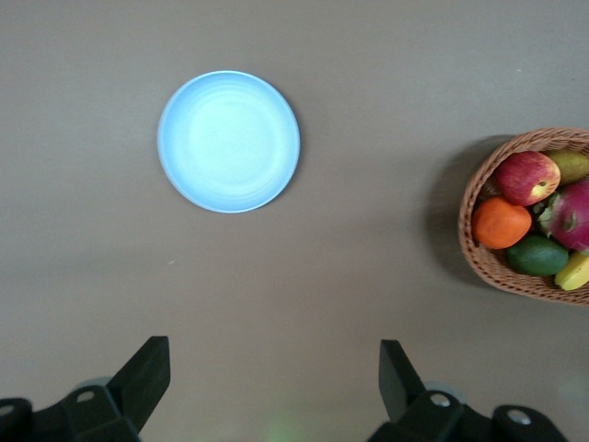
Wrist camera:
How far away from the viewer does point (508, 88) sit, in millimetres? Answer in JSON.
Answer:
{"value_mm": 523}
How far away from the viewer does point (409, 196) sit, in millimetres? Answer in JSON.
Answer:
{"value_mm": 558}
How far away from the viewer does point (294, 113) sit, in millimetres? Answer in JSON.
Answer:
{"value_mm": 524}
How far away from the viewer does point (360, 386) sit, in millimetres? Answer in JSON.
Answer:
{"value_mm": 634}
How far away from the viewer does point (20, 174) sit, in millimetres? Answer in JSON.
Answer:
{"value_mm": 534}
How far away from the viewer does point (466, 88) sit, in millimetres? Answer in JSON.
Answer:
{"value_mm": 521}
